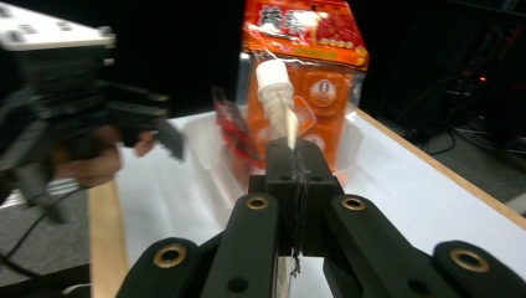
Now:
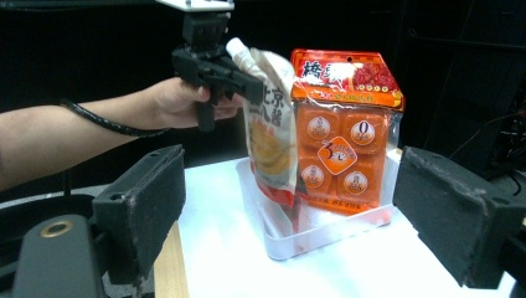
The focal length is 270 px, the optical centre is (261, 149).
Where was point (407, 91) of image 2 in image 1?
[371, 48]
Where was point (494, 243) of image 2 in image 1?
on the gripper
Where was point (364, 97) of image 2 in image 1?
[326, 53]
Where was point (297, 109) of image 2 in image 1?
[252, 64]
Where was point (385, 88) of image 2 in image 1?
[349, 44]
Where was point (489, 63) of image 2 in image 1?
[446, 22]
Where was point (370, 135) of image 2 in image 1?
[330, 96]
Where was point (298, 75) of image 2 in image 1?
[255, 22]
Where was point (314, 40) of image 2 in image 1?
out of view
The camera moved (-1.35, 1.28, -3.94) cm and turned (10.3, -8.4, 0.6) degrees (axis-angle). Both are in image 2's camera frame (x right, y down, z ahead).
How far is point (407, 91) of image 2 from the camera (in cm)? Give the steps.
In image 1: (371, 48)
Lens distortion: small
With the camera's turn undone = (371, 48) rotated by (-10.3, 8.4, -0.6) degrees = (412, 94)
Shift in x = 412 − 407 = 5 px, too small to triangulate
Depth ≈ 151.4 cm
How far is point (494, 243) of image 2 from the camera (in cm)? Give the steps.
In image 1: it moves with the camera, so can't triangulate
Depth ≈ 6.0 cm
